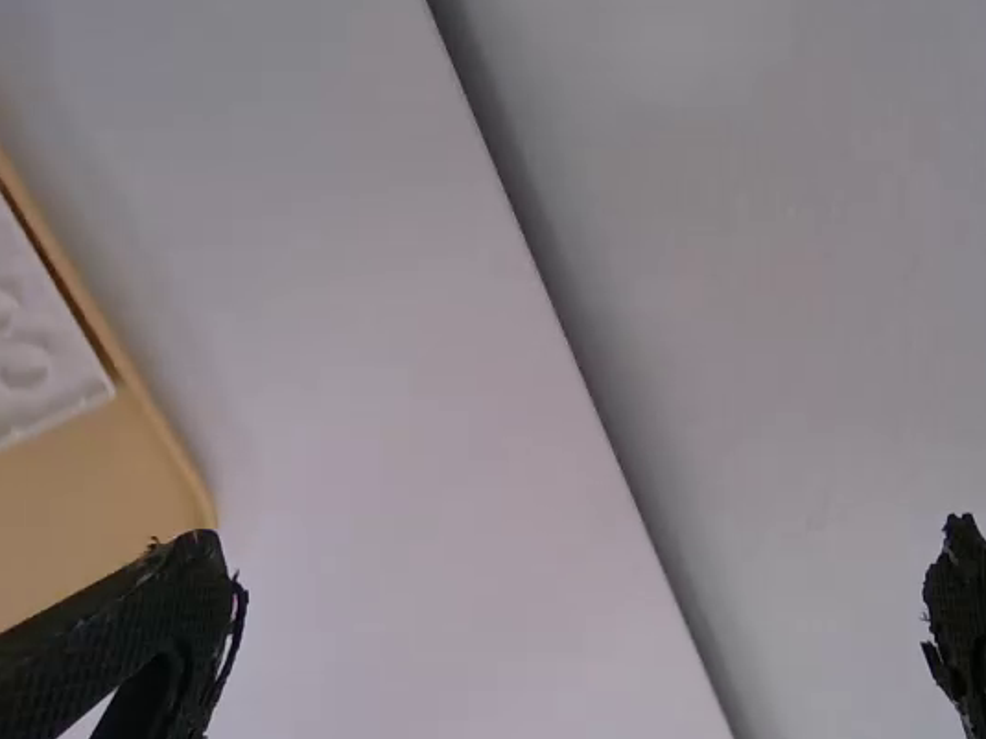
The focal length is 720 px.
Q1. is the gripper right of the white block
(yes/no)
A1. yes

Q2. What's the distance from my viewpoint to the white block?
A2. The white block sits about 18.9 cm away.

